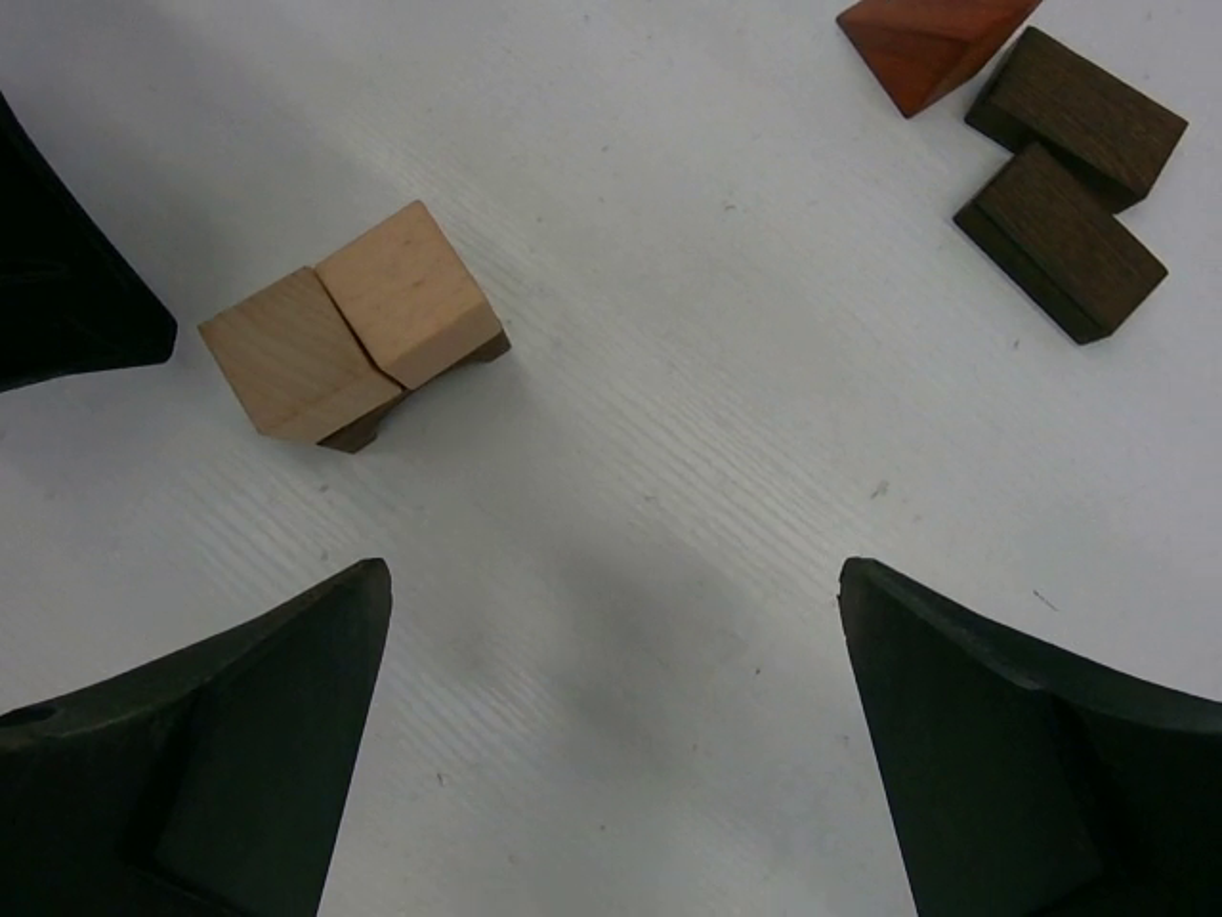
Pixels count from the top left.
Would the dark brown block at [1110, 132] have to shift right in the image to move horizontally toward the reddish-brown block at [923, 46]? no
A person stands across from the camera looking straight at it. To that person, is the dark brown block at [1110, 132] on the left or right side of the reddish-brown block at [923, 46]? left
